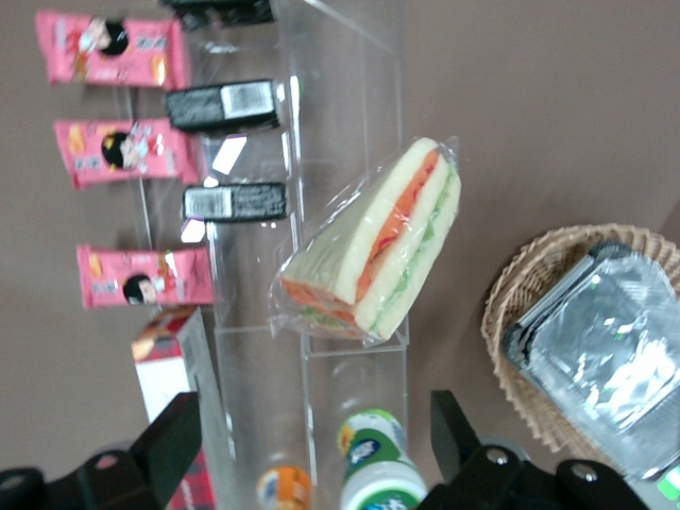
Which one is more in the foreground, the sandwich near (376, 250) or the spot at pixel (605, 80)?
The sandwich near (376, 250).

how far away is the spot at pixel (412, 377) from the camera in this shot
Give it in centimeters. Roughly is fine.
Around 48 cm.

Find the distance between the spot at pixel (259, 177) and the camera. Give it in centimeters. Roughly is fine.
Around 42 cm.

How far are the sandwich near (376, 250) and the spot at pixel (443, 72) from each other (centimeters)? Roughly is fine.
Around 29 cm.

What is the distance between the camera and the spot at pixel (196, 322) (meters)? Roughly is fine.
Around 0.39 m.

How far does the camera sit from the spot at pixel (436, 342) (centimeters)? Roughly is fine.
Around 47 cm.

